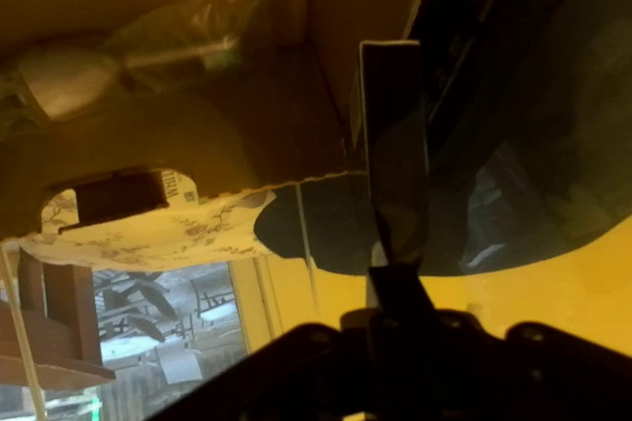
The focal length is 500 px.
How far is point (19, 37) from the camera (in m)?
0.26
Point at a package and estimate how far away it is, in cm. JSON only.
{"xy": [395, 147], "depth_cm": 16.5}
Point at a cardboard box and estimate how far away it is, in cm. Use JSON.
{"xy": [269, 127], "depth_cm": 30.9}
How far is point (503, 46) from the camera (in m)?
0.20
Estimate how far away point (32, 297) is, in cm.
58.2
